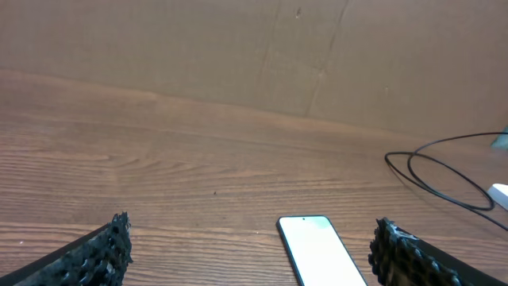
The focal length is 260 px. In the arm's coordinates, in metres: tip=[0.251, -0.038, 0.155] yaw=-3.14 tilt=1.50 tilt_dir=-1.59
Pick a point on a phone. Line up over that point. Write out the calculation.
Phone: pixel (323, 264)
Spot straight below the gripper: below the picture
Error right in the picture ≈ 0.122 m
Error up in the picture ≈ 0.115 m
Picture right, in the arm's axes = (cos(yaw), sin(yaw)) = (cos(-3.14), sin(-3.14)) = (-1.000, -0.002)
Picture up, in the arm's axes = (-sin(yaw), cos(yaw)) = (0.002, -1.000)
Move = error right · picture right + error up · picture up = 0.122 · (-1.000, -0.002) + 0.115 · (0.002, -1.000) = (-0.122, -0.115) m
Goal = tip + move = (0.251, -0.038) + (-0.122, -0.115) = (0.129, -0.153) m
Length of the move = √((-0.122)² + (-0.115)²) = 0.168 m
Lined up already (within 0.02 m)? 0.168 ≥ 0.02, so no
